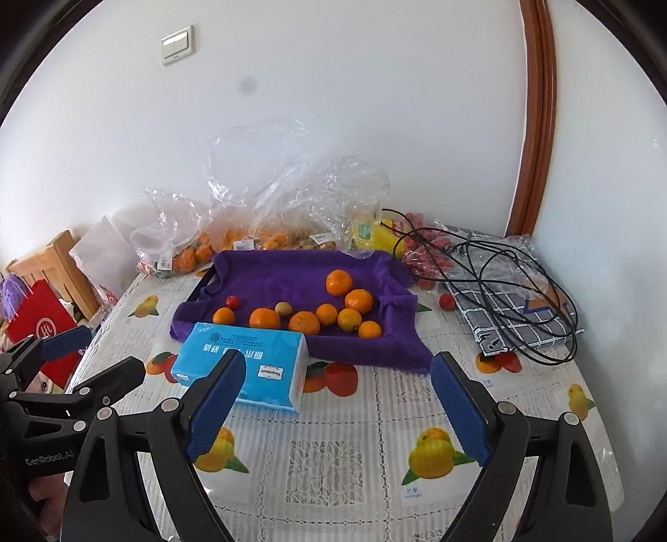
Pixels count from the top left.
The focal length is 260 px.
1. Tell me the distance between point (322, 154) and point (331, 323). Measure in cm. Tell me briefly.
The real-world distance between point (322, 154) and point (331, 323) is approximately 35.2 centimeters.
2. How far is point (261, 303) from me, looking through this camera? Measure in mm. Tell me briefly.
From the viewpoint of this photo, point (261, 303) is 415 millimeters away.
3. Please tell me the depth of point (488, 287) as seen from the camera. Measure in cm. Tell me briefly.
From where the picture was taken, point (488, 287) is about 39.1 centimeters away.
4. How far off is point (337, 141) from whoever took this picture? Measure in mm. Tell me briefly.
Seen from the camera, point (337, 141) lies at a depth of 474 millimeters.
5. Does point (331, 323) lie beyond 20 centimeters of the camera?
yes
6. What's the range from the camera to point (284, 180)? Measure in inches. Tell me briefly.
Seen from the camera, point (284, 180) lies at a depth of 15.7 inches.
